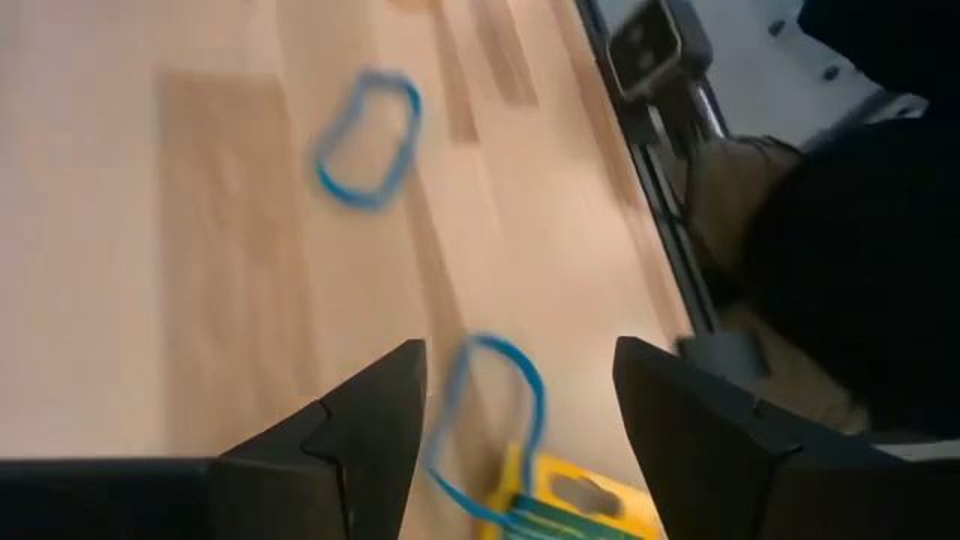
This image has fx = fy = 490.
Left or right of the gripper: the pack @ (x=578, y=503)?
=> right
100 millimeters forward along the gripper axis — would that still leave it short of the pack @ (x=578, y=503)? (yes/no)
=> no
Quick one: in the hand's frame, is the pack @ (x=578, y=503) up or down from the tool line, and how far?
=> down 85 millimeters
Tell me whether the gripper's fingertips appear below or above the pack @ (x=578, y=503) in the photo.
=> above
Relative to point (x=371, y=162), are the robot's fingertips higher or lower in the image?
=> lower
